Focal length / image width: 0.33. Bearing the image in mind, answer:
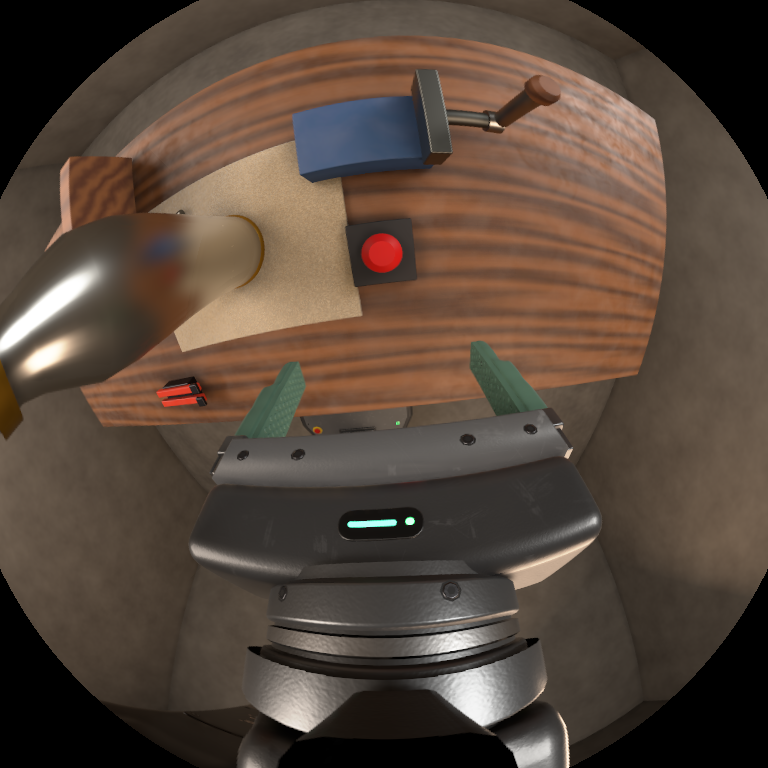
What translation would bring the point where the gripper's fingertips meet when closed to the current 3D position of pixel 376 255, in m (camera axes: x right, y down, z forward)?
(-0.010, -0.145, 0.126)

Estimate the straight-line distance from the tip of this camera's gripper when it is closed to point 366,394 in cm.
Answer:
28.9

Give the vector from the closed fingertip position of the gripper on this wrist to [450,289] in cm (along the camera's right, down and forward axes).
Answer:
(9.6, -12.5, 18.6)

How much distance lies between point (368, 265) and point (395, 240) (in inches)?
1.86

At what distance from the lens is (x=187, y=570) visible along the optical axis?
1460 millimetres

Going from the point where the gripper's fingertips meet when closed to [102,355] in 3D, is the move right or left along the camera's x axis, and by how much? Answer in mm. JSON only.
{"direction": "left", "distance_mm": 180}

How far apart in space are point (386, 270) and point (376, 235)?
0.157 feet

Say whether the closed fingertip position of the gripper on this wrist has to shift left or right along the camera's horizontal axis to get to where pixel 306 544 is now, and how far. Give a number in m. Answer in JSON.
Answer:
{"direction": "left", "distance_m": 0.018}

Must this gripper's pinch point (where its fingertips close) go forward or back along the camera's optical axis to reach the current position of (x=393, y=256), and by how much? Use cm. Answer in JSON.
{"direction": "forward", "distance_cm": 12.6}

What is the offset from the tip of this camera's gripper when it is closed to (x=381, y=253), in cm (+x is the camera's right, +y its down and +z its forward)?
(-0.4, -14.7, 12.4)

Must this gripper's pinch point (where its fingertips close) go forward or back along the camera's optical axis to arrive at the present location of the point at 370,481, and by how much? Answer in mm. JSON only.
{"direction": "back", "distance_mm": 100}

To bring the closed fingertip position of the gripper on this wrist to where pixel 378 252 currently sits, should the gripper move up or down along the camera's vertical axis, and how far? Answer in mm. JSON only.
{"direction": "up", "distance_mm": 148}

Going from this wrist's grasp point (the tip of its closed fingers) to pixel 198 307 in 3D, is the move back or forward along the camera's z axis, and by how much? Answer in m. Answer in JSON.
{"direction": "forward", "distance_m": 0.040}

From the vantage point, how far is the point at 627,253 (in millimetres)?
283

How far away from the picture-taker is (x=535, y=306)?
0.358m

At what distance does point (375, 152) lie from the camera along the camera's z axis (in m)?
0.200

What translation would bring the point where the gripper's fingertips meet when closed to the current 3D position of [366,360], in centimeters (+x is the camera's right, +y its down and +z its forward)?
(-2.9, -2.5, 24.9)

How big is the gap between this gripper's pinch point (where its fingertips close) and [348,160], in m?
0.239

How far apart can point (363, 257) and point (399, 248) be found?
4.7 cm

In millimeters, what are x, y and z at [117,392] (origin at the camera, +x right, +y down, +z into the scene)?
(-749, 24, 442)
